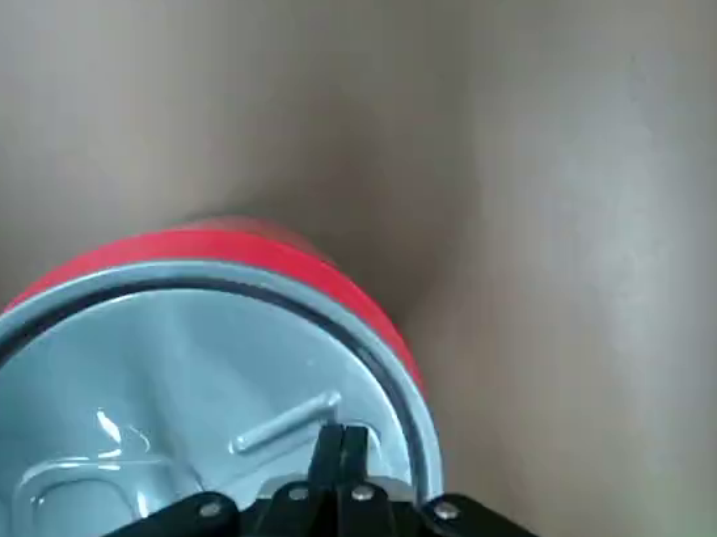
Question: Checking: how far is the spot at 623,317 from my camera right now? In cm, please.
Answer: 40.6

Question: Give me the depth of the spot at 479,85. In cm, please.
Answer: 36.8

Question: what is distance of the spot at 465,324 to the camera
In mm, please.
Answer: 385

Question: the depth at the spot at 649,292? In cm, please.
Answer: 40.7

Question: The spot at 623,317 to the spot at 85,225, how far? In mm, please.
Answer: 406

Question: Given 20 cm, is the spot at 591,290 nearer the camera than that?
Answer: no

